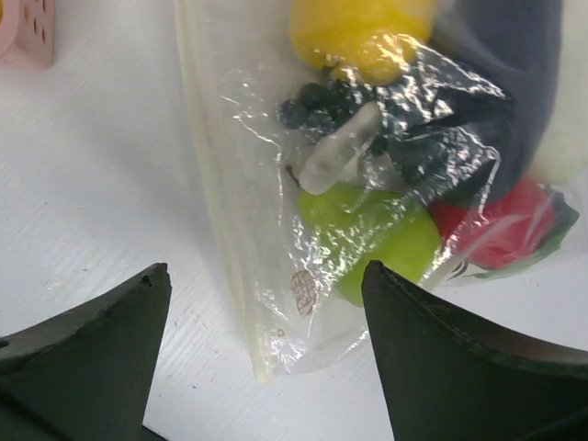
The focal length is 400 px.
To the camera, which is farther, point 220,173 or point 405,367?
point 220,173

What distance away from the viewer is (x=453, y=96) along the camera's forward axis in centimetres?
22.4

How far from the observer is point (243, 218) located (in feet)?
0.854

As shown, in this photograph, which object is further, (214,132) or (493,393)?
(214,132)

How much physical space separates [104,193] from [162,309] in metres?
0.135

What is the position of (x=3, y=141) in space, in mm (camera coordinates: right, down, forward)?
(-170, -47, 218)

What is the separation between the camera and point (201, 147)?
9.93 inches

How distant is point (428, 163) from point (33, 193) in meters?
0.231

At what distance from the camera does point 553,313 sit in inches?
14.42

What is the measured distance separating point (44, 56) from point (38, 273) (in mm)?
127

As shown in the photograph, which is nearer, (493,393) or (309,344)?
(493,393)

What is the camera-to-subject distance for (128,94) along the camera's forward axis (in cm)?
23.5

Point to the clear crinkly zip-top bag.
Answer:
(356, 165)

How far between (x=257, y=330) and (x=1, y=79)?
0.726 ft

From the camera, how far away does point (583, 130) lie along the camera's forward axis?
0.343m

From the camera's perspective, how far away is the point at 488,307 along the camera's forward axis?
0.343m

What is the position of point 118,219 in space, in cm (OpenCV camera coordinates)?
(-11.2, -0.1, 24.3)

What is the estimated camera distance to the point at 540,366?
57mm
